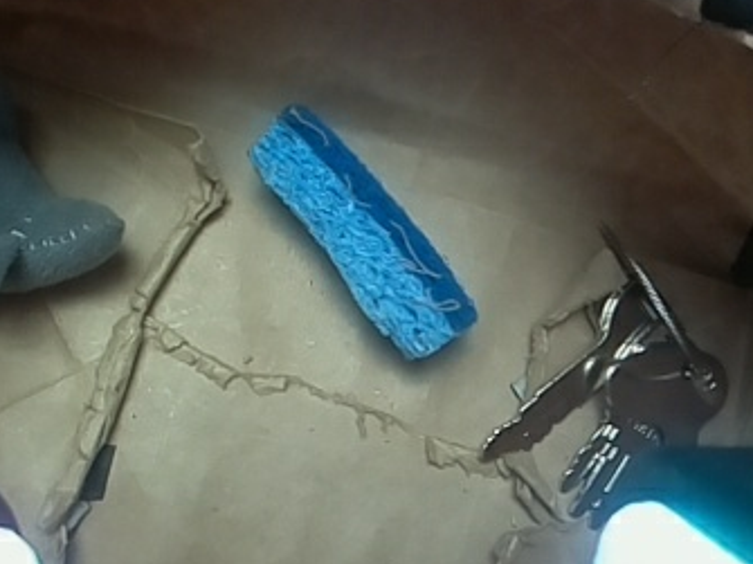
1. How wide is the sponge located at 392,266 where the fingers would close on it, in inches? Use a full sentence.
The estimated width of the sponge located at 392,266 is 0.8 inches.
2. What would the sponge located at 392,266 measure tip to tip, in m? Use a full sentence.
From one end to the other, the sponge located at 392,266 is roughly 0.066 metres.
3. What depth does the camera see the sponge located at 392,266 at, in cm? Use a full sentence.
The distance from the camera to the sponge located at 392,266 is 17.3 centimetres.
